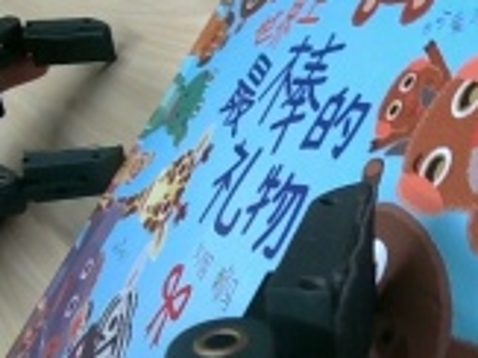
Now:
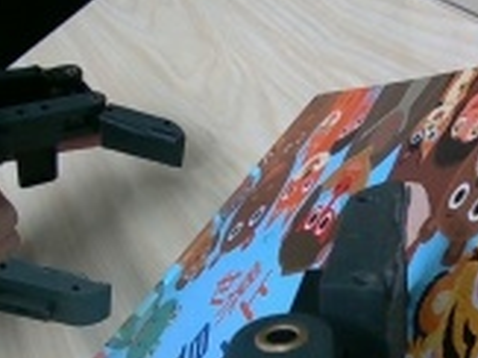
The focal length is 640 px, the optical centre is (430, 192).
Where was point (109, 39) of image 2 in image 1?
out of view
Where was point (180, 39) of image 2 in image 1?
out of view
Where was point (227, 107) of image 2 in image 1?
out of view
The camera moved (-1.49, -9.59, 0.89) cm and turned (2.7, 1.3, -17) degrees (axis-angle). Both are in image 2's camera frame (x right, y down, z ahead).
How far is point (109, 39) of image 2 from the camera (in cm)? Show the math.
Match in image 1: out of view, so can't triangulate
Estimated depth ≈ 45.5 cm
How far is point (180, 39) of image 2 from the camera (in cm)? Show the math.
Match in image 1: out of view, so can't triangulate
Estimated depth ≈ 41.9 cm
